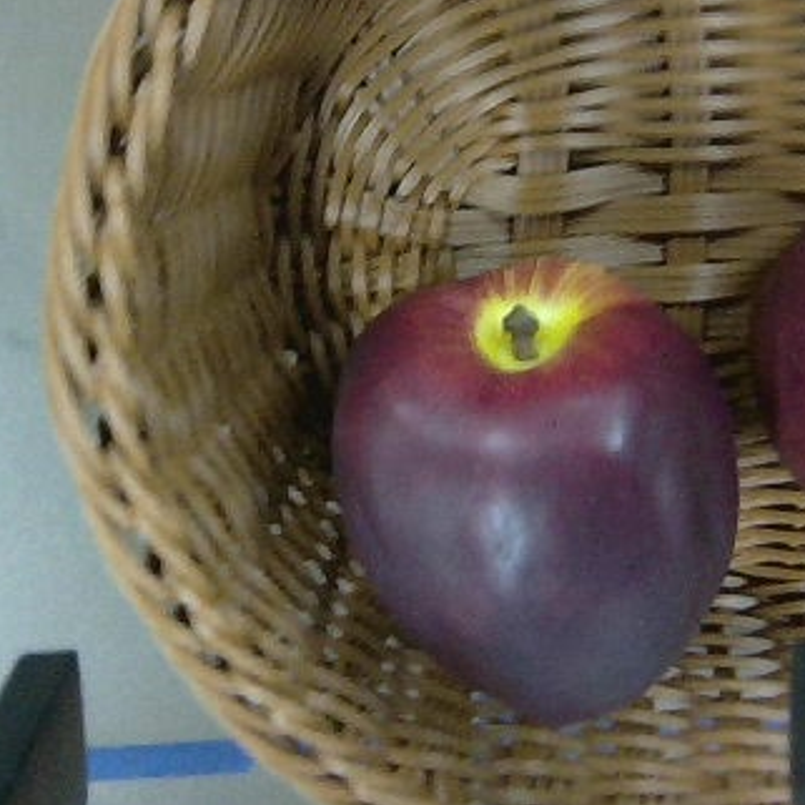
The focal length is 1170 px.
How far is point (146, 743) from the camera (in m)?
0.30
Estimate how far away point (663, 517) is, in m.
0.21
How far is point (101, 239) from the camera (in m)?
0.20
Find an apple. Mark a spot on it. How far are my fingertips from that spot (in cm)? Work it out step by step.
Where the fingertips would meet: at (429, 673), depth ~ 16.0 cm
Apple: at (535, 467), depth ~ 20.8 cm
Ahead = object depth - fingertip depth = 20.8 - 16.0 = 4.8 cm
Right of the fingertips ~ 2.2 cm
Down from the fingertips ~ -1.9 cm
Distance = sqrt(ahead**2 + right**2 + down**2) = sqrt(4.8**2 + 2.2**2 + (-1.9)**2) = 5.6 cm
